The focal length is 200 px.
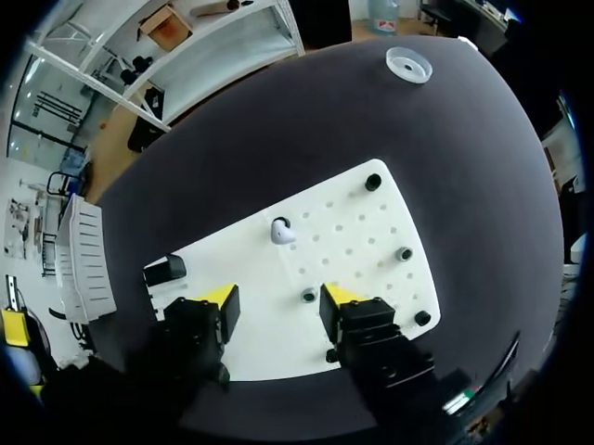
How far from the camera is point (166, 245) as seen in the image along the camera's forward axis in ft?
0.666

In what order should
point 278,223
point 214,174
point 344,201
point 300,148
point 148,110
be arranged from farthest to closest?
point 148,110, point 214,174, point 300,148, point 344,201, point 278,223

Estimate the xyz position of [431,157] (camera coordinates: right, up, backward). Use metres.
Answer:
(0.138, 0.057, -0.143)

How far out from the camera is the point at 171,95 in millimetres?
1173

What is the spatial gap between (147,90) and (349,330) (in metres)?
2.160

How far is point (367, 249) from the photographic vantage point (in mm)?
144

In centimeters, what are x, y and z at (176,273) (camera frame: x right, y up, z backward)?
(-10.4, -5.5, -16.2)

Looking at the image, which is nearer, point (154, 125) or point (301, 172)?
point (301, 172)

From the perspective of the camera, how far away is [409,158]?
14.9 cm

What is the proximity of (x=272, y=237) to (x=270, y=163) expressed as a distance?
0.082 meters

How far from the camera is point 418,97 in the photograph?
0.151m

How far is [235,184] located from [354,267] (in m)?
0.133

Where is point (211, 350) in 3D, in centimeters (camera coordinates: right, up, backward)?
(-3.1, -5.5, -6.3)

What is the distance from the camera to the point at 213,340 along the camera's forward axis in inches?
2.64

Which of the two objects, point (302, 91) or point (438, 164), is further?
point (302, 91)

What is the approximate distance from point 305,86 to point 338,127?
69mm

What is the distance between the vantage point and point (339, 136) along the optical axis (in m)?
0.168

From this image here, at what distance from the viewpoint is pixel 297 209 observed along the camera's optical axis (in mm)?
162

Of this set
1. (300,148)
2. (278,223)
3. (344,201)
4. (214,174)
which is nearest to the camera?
(278,223)

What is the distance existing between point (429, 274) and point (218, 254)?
191mm

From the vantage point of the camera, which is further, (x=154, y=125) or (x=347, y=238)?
(x=154, y=125)

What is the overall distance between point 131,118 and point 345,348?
2.784 metres

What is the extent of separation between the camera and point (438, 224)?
0.135m
